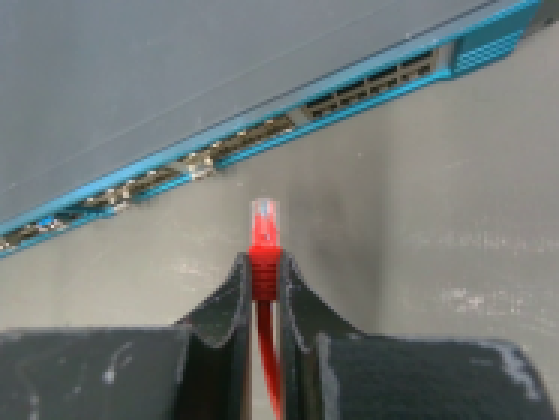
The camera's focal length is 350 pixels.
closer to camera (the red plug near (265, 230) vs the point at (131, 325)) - The red plug near (265, 230).
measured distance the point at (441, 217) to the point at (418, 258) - 0.021 metres.
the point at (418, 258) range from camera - 0.157 metres.
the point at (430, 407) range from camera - 0.030 metres.
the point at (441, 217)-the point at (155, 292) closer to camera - The point at (441, 217).
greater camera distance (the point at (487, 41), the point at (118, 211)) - The point at (118, 211).
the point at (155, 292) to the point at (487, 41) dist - 0.201 metres.
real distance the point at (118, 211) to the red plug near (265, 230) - 0.100 metres.
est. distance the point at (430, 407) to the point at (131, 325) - 0.208 metres.
